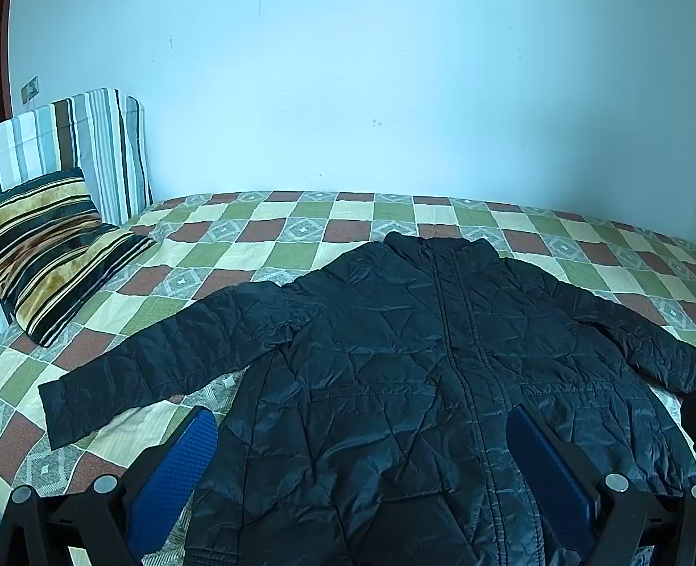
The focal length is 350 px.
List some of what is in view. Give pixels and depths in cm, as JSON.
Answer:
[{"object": "black quilted puffer jacket", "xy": [419, 399], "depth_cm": 35.2}]

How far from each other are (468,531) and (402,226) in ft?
2.13

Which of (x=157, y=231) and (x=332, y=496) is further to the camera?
(x=157, y=231)

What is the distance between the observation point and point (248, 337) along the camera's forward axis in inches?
18.09

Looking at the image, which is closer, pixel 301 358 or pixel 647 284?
pixel 301 358

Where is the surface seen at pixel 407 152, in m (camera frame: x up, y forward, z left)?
(0.362, 0.911, -0.161)

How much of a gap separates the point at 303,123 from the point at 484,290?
69.1cm

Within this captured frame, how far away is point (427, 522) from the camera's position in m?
0.23

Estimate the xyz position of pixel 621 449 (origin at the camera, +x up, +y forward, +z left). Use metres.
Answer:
(-0.178, 0.269, -0.305)

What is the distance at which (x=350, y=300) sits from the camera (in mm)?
531

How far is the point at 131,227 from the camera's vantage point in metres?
0.90

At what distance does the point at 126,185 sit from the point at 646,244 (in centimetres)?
161.5

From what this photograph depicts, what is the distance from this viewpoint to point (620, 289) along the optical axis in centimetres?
56.2

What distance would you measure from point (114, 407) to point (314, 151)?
82.6cm

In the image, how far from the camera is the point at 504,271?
58.7 centimetres

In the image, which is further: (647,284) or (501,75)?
(501,75)

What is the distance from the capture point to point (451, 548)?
7.83 inches

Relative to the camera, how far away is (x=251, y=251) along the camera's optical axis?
0.72m
